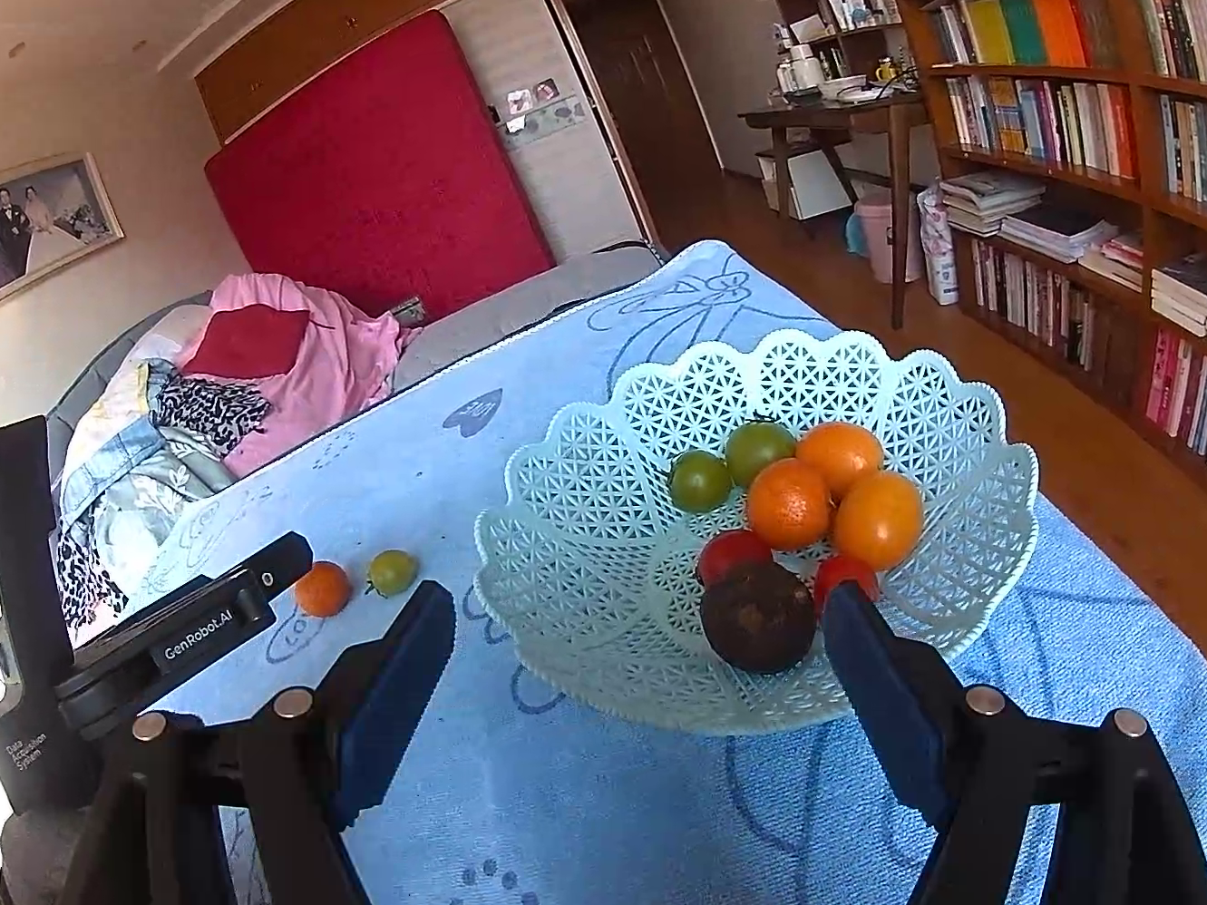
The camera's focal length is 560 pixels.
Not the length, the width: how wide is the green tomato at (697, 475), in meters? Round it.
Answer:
0.03 meters
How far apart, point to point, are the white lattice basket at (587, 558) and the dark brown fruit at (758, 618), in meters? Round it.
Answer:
0.09 meters
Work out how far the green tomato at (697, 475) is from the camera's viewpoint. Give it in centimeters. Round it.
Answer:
26 centimeters
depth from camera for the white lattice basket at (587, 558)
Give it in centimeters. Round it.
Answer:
24 centimeters
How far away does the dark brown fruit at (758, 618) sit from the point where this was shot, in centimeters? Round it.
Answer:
18 centimeters
